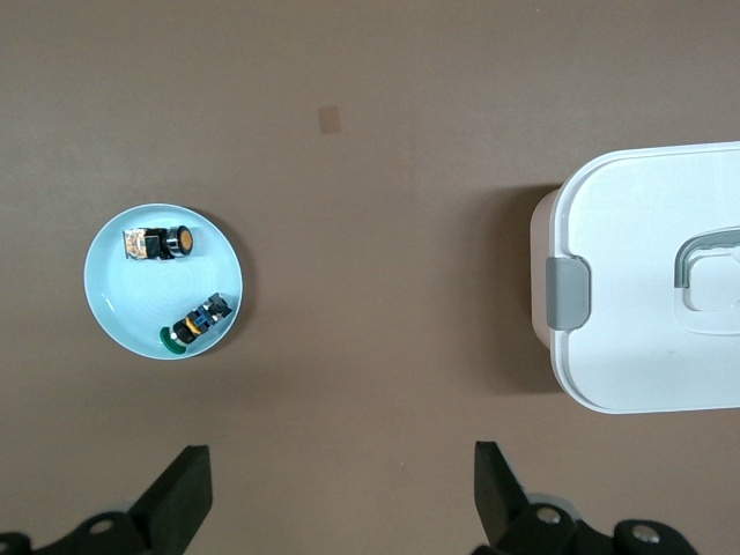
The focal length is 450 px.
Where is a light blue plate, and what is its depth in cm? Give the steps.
Position in the image: (137, 297)
Endpoints: (84, 281), (242, 281)
Size in the image = 242 − 84 = 158 px
Real size ≈ 18.4 cm
Depth = focal length × real size / size in the image = 450 × 18.4 / 158 = 52.4 cm
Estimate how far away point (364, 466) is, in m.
0.578
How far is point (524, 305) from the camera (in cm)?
54.9
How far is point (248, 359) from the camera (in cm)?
55.6
